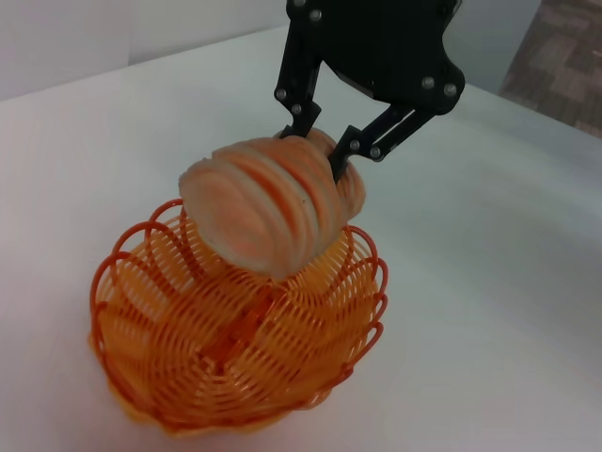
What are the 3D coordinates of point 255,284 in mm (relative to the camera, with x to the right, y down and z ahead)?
(-23, 32, 330)

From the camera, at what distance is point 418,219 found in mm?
456

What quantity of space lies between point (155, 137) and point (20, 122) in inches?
3.83

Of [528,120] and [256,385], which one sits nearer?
[256,385]

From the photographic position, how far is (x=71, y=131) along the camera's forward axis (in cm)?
43.6

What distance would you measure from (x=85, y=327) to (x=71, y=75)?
29.0 cm

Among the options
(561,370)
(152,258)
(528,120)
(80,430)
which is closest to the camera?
(80,430)

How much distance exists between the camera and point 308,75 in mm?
225

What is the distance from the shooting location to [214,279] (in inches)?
12.73

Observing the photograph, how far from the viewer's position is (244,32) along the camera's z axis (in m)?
0.71

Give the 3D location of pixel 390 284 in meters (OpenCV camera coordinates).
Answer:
(0.063, 0.037, 0.378)

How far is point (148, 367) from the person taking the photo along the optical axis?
266 mm

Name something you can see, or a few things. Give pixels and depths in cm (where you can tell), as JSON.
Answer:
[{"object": "long bread", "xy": [268, 208]}, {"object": "basket", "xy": [236, 358], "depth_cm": 28.6}]

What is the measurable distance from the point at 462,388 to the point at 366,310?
0.244 feet

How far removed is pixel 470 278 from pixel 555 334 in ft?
0.21

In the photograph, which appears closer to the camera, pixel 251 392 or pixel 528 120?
pixel 251 392

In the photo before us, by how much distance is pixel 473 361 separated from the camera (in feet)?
1.11

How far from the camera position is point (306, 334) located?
308mm
